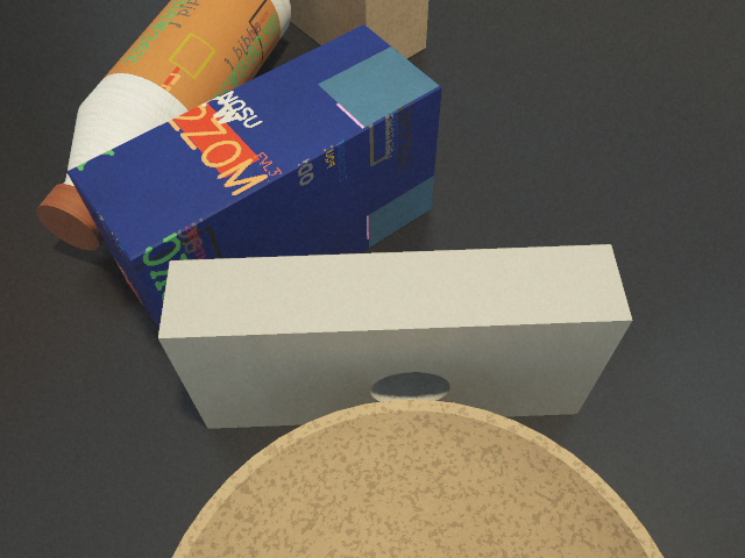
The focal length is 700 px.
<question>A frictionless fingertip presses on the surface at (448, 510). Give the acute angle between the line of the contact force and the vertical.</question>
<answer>46 deg</answer>
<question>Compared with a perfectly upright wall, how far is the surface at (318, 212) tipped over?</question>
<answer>0 deg</answer>
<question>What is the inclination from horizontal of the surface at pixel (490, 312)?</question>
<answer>0 deg</answer>
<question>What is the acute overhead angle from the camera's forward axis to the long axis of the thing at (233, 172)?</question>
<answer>53 deg</answer>
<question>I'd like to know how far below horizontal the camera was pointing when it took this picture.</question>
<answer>56 deg</answer>
